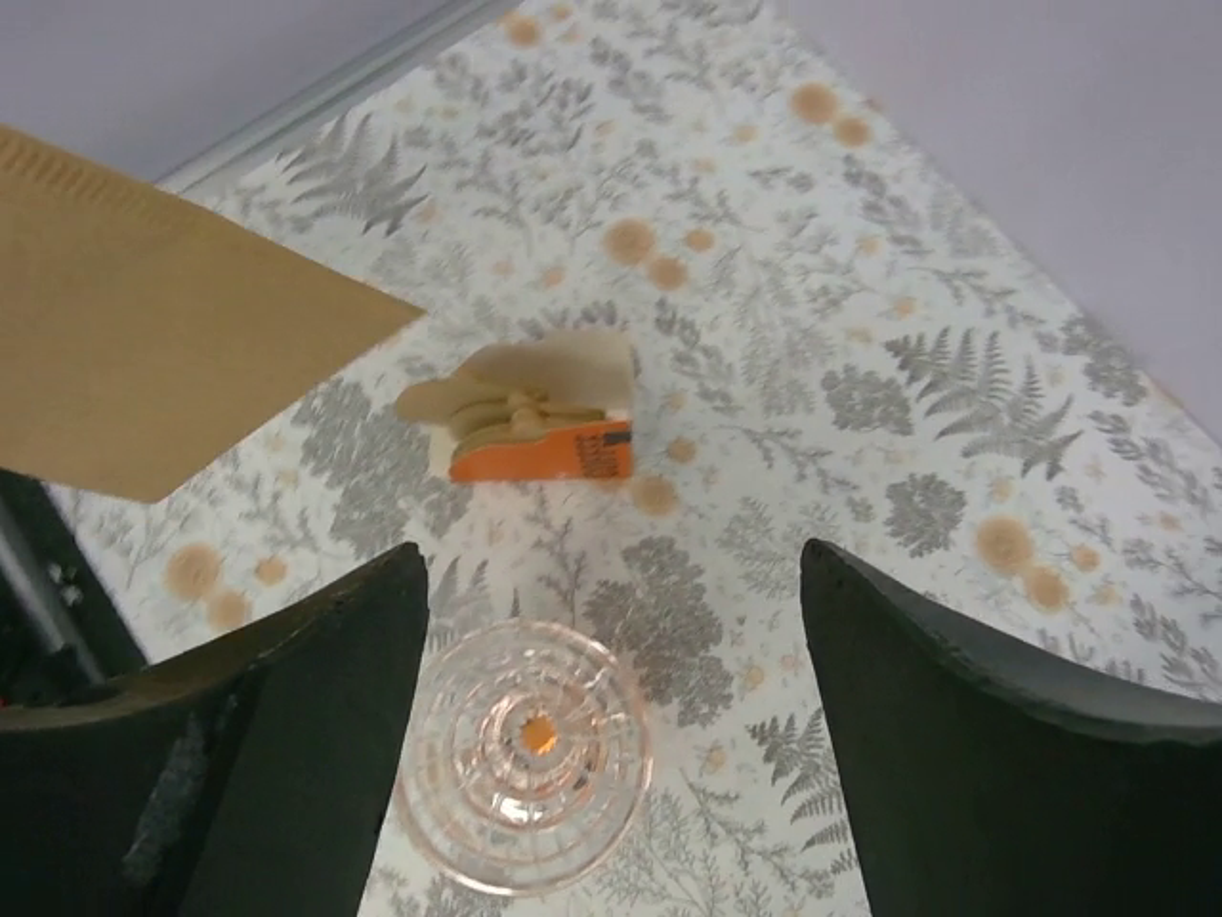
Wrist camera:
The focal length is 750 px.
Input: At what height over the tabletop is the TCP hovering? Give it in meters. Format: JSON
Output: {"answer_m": 0.379}
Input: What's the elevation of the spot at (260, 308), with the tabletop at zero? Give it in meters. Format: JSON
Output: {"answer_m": 0.389}
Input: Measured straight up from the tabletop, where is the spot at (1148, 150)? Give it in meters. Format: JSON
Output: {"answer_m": 0.134}
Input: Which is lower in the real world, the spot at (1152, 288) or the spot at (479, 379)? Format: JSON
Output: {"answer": "spot at (1152, 288)"}
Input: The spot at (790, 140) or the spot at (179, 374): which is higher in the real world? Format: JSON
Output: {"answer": "spot at (179, 374)"}
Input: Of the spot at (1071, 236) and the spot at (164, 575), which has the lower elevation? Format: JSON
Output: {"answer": "spot at (164, 575)"}
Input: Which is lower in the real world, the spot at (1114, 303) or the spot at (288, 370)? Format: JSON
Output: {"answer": "spot at (1114, 303)"}
